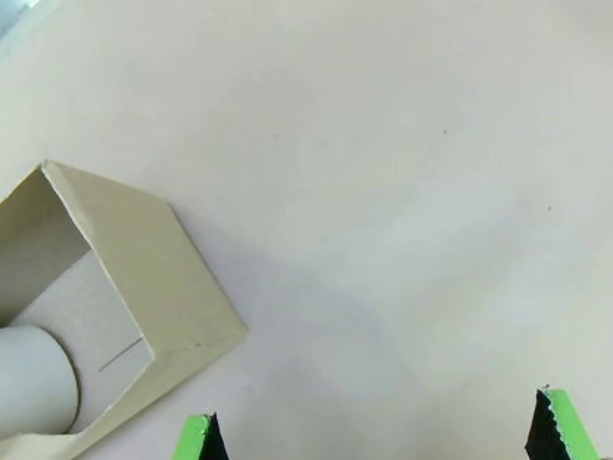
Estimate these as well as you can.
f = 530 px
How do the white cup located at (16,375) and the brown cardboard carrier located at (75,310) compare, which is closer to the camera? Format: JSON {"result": "white cup"}
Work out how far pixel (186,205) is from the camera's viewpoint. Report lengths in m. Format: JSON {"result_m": 0.262}
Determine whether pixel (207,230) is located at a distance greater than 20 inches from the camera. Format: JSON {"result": false}
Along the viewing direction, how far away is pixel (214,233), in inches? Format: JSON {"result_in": 10.1}
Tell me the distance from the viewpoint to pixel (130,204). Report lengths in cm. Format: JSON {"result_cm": 21.9}
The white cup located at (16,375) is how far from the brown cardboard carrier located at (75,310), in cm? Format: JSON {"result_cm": 5.4}
